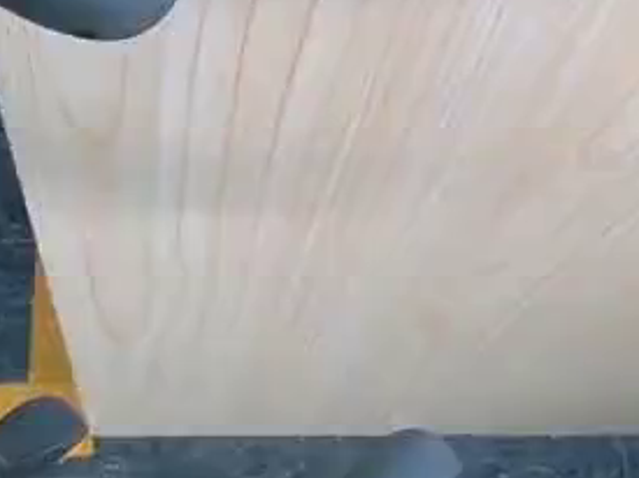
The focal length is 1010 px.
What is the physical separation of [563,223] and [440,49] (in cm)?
14.9

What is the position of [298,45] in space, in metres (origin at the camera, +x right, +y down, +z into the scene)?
(-0.006, -0.052, 0.269)

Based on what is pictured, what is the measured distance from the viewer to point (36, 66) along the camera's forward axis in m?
0.269

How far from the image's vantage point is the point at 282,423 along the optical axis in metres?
0.730

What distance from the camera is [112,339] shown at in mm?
518

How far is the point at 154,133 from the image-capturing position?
0.311 meters

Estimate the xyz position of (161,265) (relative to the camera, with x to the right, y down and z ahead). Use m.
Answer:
(-0.067, 0.011, 0.419)

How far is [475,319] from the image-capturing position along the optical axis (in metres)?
0.521

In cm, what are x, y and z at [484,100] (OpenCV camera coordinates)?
(4.8, -4.1, 30.7)

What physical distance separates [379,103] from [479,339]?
0.272 metres

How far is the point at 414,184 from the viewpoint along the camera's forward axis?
0.362 m

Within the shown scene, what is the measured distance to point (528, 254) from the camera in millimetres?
434

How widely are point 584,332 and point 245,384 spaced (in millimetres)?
201

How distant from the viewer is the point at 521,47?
0.281 m

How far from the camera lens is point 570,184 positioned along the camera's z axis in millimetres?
371
